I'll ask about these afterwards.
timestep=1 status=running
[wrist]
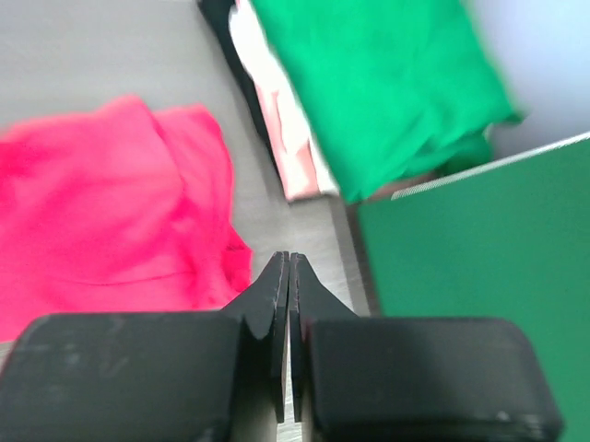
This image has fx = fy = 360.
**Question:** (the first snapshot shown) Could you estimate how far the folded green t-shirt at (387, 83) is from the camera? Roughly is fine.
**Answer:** Roughly 29 centimetres from the viewpoint.

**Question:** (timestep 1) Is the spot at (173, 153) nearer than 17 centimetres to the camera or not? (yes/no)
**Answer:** No.

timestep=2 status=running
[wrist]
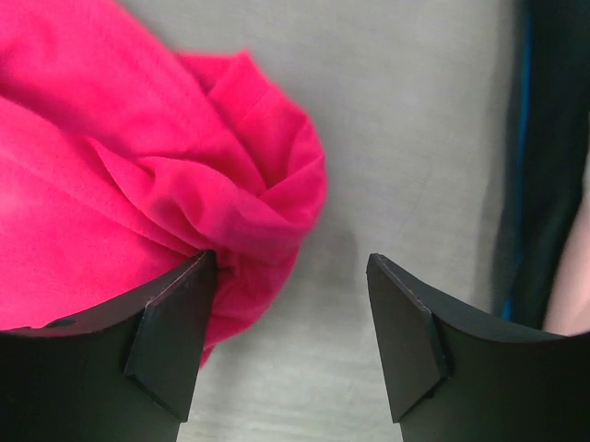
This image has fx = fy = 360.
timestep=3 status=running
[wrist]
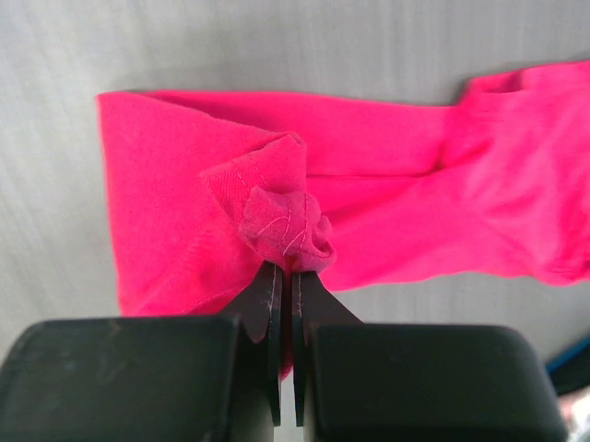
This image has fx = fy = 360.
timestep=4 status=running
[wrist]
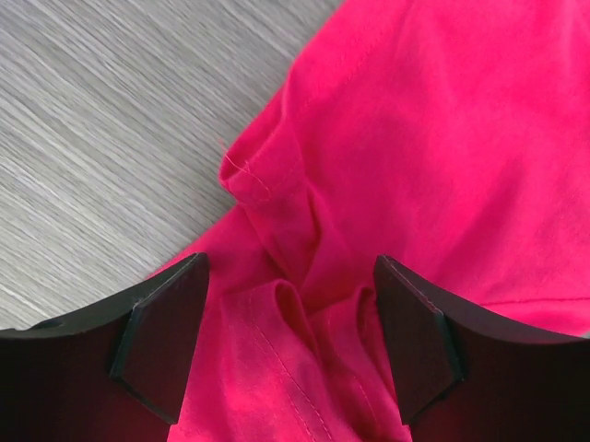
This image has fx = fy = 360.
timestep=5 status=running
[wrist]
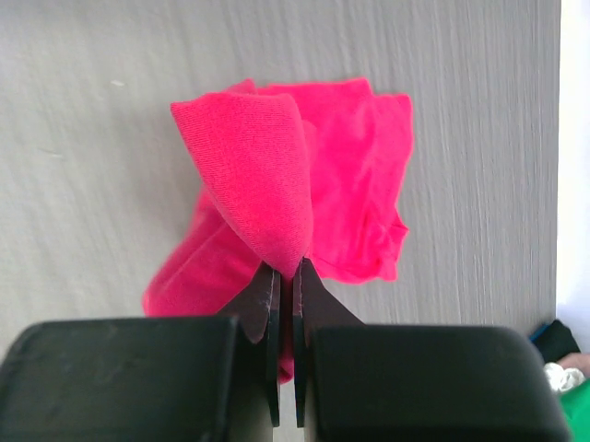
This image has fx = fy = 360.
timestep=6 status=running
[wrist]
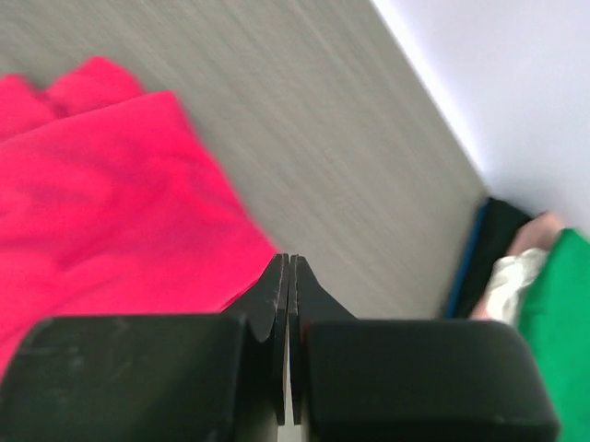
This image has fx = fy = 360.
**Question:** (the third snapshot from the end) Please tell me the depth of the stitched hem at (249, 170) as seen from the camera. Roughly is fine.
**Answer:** Estimated at 13 centimetres.

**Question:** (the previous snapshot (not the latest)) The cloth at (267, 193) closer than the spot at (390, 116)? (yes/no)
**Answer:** Yes.

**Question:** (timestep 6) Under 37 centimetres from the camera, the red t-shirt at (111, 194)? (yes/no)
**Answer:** Yes.

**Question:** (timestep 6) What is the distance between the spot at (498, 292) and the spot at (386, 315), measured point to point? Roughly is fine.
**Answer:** It's about 12 centimetres.

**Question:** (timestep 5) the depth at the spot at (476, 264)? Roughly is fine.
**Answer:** 46 centimetres from the camera.

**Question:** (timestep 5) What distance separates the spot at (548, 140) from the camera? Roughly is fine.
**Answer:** About 48 centimetres from the camera.

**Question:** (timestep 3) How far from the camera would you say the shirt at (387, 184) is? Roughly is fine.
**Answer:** It's 26 centimetres away.

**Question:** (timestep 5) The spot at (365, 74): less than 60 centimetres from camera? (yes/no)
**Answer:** Yes.

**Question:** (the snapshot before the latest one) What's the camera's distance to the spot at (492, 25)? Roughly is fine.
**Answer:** Looks like 40 centimetres.

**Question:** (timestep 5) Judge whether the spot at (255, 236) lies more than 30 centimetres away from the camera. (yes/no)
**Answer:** No.

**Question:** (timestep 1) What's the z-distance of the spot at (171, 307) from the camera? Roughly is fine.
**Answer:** Maybe 26 centimetres.

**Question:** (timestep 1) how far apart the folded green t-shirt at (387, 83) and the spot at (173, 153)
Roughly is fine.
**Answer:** Around 19 centimetres, point to point.

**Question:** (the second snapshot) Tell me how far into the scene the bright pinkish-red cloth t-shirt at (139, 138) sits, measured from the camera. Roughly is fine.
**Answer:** About 14 centimetres.

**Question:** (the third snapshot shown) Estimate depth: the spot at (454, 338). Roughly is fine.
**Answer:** Estimated at 3 centimetres.

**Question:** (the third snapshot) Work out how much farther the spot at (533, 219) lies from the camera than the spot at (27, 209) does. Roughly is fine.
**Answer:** Roughly 10 centimetres farther from the camera.

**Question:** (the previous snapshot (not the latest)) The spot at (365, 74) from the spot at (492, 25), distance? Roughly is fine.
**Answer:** About 18 centimetres apart.

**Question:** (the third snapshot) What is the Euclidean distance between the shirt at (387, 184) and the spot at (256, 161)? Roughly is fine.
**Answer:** Just about 15 centimetres.

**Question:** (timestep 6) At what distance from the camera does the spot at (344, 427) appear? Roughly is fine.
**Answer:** Its depth is about 3 centimetres.

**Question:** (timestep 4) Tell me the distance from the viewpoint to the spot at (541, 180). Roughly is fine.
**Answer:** The camera is 15 centimetres from the spot at (541, 180).

